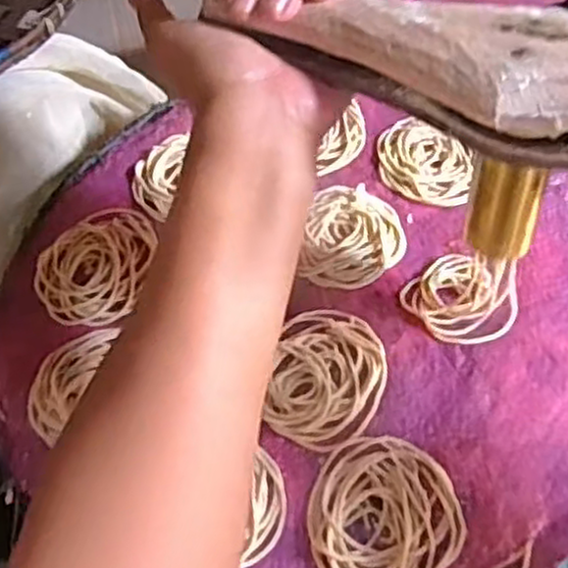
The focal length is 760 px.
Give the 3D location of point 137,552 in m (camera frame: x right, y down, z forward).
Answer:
(-0.049, 0.088, 0.266)

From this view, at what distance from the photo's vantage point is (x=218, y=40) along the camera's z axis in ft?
1.087

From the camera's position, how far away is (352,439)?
1.291 ft

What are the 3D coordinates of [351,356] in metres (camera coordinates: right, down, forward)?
(0.036, 0.037, 0.417)

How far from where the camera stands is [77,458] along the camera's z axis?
27.3cm

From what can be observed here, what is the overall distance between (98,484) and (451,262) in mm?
251

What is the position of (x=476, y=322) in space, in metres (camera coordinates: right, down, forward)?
(0.102, 0.018, 0.416)

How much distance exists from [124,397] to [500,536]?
0.619 ft

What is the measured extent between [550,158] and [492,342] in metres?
0.140

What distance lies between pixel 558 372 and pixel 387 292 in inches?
3.83

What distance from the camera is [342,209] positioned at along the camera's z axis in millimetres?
468

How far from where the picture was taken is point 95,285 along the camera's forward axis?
0.442m

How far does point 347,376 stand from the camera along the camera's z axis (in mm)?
409

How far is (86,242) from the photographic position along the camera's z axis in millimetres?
458

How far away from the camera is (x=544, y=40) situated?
0.287 m

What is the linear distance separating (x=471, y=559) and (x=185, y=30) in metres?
0.269

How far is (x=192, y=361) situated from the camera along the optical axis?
28.8 cm
